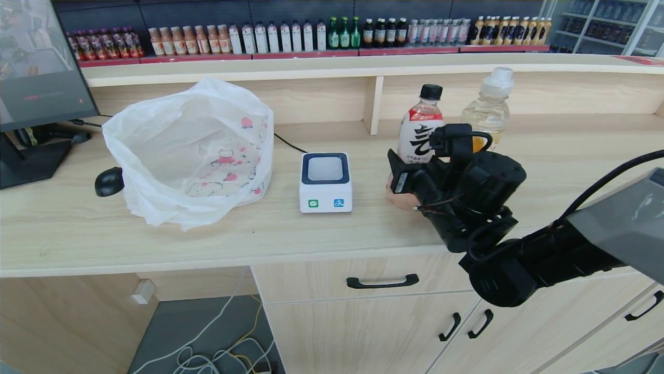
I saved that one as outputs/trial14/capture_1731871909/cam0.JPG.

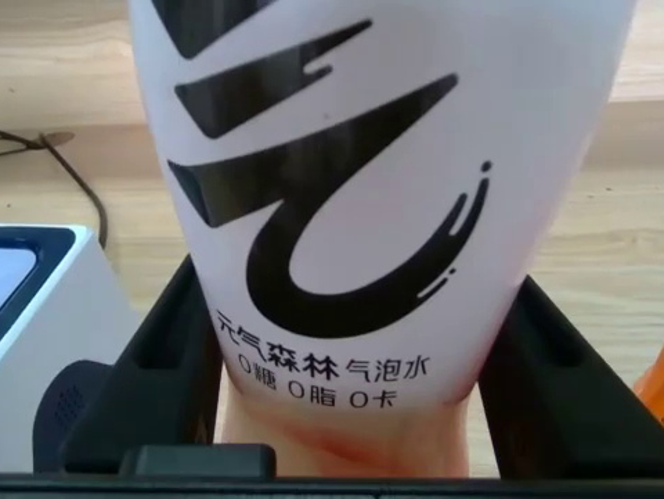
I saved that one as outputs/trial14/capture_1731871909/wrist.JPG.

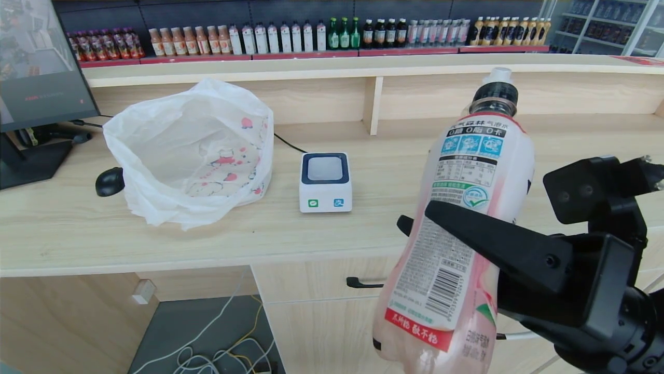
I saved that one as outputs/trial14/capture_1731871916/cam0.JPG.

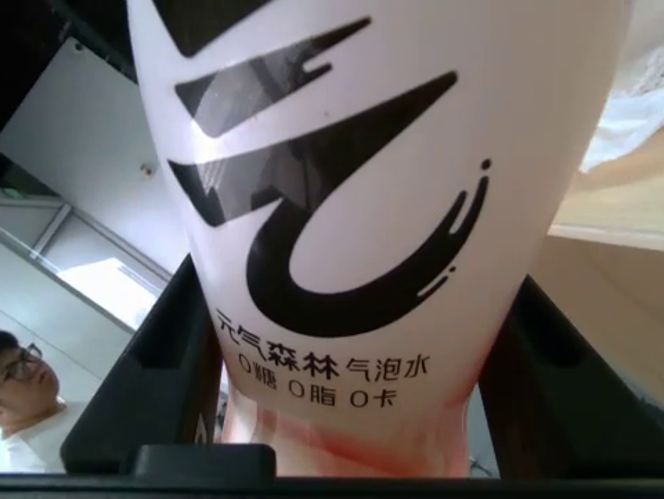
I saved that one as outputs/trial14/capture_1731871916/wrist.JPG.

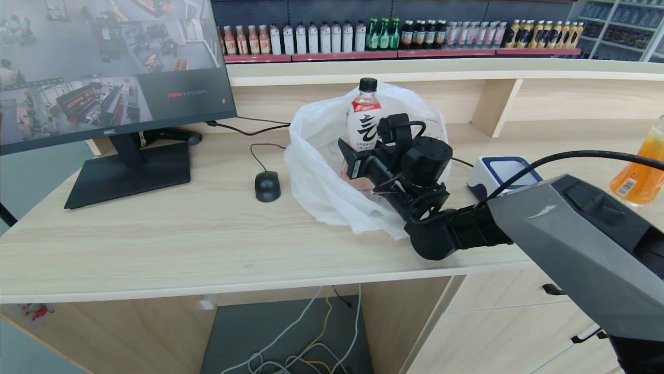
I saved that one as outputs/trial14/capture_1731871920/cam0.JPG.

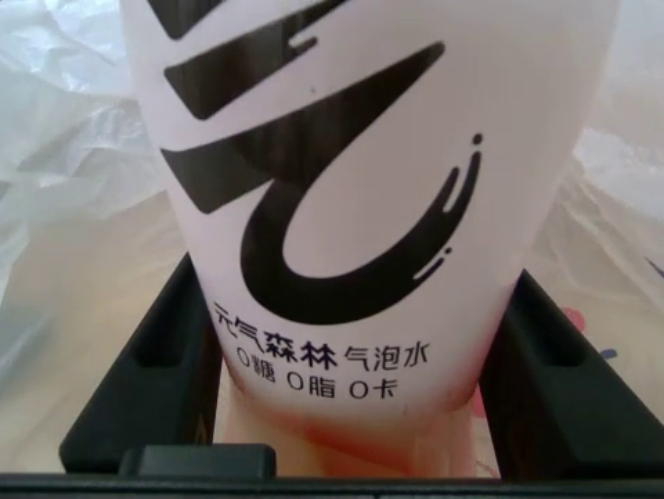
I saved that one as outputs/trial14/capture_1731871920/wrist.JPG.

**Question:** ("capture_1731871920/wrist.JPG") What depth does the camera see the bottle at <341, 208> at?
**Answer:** 59mm

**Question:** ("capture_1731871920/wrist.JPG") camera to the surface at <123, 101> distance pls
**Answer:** 141mm

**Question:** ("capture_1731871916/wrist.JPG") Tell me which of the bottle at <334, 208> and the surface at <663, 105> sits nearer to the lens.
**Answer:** the bottle at <334, 208>

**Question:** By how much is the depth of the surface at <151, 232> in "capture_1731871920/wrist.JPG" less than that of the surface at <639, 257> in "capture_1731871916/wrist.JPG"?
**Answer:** 892mm

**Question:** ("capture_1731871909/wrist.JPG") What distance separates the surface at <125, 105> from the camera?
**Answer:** 472mm

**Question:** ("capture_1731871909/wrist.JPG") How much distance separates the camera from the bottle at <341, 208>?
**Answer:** 58mm

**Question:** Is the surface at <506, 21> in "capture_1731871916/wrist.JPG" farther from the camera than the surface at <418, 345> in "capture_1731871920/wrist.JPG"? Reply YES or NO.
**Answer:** NO

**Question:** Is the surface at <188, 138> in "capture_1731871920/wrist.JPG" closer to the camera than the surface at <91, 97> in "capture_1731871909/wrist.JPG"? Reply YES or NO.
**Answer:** YES

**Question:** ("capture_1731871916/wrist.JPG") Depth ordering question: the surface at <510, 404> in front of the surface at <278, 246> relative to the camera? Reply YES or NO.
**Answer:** NO

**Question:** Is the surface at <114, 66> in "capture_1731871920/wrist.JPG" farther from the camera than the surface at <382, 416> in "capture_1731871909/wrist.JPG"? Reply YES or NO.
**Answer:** YES

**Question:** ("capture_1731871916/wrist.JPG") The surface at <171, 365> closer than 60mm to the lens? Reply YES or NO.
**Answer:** NO

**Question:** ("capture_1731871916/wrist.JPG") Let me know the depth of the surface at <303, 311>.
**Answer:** 68mm

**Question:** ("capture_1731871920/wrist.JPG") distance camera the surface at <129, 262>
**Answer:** 185mm

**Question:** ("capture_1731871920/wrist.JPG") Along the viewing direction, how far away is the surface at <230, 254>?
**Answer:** 68mm

